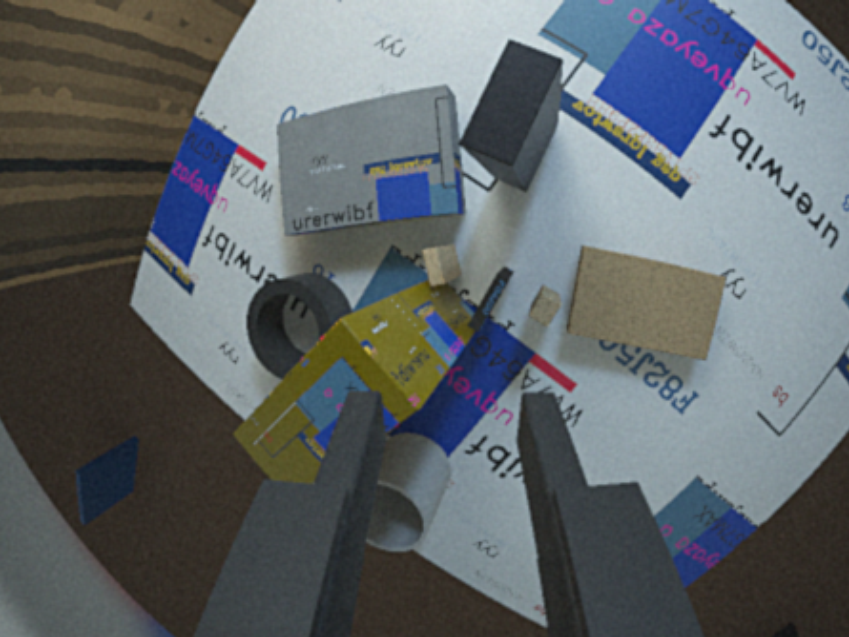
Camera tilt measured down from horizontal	69°
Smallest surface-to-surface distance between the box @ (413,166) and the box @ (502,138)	3 centimeters
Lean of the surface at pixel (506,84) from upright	90°
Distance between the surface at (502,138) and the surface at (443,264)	14 centimeters
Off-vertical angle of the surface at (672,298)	90°
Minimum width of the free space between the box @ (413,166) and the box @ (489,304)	6 centimeters
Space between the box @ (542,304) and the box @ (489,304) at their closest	3 centimeters
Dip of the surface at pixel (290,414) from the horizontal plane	0°
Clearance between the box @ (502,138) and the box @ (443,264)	7 centimeters
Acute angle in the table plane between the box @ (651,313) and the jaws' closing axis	7°
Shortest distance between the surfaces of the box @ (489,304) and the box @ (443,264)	3 centimeters
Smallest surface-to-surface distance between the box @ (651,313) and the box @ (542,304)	1 centimeter
